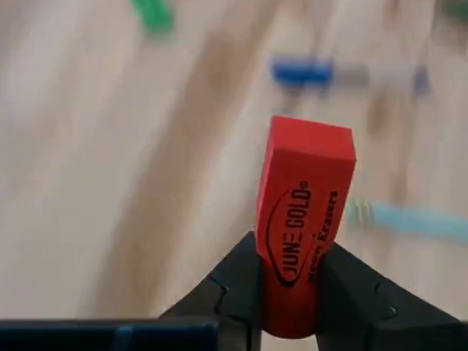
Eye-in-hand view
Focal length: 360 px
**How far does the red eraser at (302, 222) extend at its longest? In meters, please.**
approximately 0.053 m

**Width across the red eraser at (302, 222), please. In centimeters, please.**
approximately 1.8 cm

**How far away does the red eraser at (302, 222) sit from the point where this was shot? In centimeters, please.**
approximately 8.1 cm

